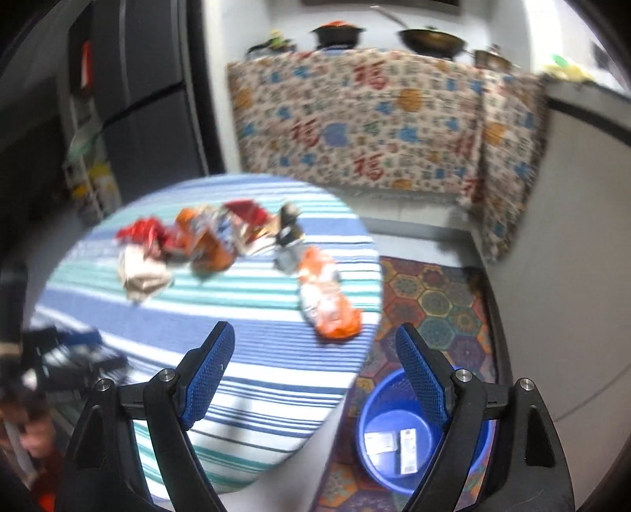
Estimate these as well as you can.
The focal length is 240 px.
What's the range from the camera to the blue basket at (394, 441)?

17.0 in

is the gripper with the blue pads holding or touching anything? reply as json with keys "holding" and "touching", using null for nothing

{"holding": null, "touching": null}

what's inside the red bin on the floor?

the bin is blue, with two whitish pieces, maybe labels or paper, in it

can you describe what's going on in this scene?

it looks like a kitchen, with a round table under a striped cloth and a bunch of crumpled wrappers or bags lying on it. a blue bin sits on the patterned floor beside the table, and pans rest on a counter at the back with a printed cloth hanging in front. an open gripper with blue pads is in the foreground, and part of another dark device shows at the left edge.

